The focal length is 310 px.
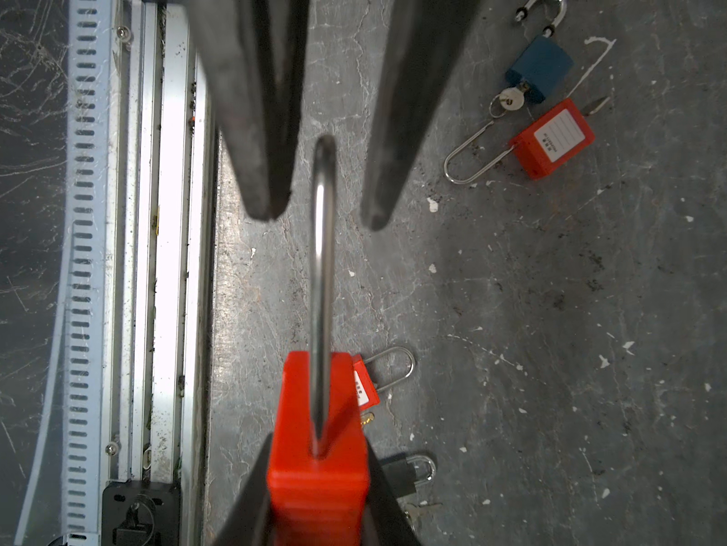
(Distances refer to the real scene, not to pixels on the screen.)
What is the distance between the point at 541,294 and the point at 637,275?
0.268ft

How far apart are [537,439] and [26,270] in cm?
48.9

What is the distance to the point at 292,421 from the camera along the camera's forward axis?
0.071 metres

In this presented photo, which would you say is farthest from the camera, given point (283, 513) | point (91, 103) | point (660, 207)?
point (660, 207)

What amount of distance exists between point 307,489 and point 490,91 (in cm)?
31.4

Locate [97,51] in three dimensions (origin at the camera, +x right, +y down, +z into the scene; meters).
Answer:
(-0.236, -0.185, 0.238)

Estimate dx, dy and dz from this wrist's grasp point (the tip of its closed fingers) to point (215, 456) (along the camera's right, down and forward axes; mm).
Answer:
(-124, 111, 176)

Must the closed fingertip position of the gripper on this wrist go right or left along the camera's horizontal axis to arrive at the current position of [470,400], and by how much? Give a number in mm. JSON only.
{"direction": "right", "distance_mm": 109}

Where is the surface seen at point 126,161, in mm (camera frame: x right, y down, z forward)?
(-214, -95, 247)

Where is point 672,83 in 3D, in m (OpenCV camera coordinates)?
(0.253, -0.148, 0.302)

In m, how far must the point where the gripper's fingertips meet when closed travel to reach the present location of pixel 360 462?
0.033

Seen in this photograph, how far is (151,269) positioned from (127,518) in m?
0.221

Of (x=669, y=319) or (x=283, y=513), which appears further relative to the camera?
(x=669, y=319)

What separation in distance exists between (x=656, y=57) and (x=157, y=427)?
531 millimetres

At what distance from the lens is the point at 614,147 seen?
11.79 inches

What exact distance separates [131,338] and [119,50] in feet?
0.793

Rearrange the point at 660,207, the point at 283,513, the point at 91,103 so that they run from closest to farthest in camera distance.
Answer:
the point at 283,513 < the point at 91,103 < the point at 660,207

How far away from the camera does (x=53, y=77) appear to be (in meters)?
0.234

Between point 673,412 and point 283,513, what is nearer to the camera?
point 283,513

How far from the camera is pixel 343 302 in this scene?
277 millimetres

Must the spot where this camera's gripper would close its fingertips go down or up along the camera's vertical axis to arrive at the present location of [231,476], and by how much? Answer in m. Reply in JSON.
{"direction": "down", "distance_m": 0.128}

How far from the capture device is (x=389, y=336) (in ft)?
0.929

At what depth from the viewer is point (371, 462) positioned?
0.258ft

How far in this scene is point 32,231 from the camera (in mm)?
237

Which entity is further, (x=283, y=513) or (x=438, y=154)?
(x=438, y=154)

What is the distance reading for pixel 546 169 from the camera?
272mm

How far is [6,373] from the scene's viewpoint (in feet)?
0.783
